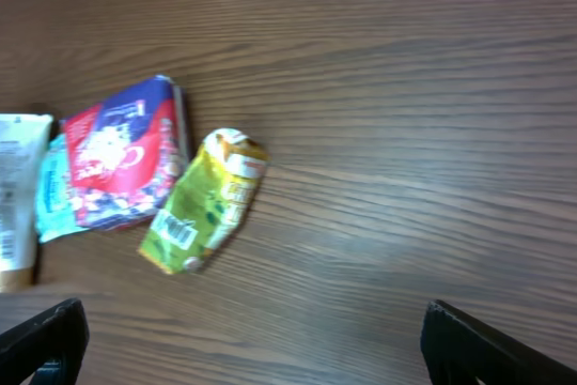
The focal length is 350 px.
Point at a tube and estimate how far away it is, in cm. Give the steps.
Pixel: (16, 132)
Edges: (12, 291), (18, 114)
Span in the image = sqrt((18 - 12)^2 + (291 - 114)^2) = 177 px
Actual span ≈ 21.1 cm
Depth = focal length * actual span / span in the image = 350 * 21.1 / 177 = 41.7 cm
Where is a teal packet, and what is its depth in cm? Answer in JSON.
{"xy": [57, 225], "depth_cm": 37.4}
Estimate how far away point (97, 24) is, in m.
0.437
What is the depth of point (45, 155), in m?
0.400
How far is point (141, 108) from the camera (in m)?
0.317
